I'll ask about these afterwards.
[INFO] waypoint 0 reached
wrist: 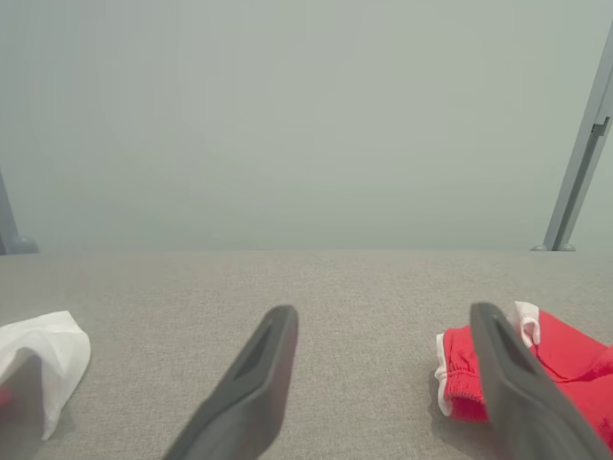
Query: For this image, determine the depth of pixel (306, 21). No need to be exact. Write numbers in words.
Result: Sixty-nine centimetres.
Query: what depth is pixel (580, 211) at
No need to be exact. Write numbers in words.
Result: Eighty-four centimetres.
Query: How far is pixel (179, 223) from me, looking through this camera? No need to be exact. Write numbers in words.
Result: Eighty-one centimetres.
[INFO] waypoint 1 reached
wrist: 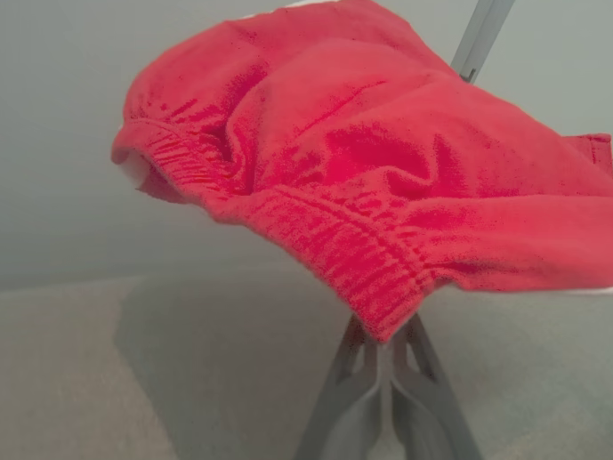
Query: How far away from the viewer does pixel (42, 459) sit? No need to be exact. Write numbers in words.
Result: Twenty-six centimetres.
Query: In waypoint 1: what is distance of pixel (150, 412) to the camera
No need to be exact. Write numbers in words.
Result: Thirty centimetres.
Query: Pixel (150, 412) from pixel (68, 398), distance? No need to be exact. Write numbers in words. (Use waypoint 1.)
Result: Five centimetres.
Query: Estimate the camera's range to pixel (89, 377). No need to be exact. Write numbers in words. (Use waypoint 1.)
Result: Thirty-two centimetres.
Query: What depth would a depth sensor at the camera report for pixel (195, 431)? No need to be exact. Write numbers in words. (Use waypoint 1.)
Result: Thirty centimetres.
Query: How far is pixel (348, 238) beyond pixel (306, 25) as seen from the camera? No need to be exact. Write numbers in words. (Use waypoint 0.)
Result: Fourteen centimetres.
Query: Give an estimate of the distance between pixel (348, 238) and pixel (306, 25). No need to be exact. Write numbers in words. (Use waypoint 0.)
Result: Thirty-five centimetres.
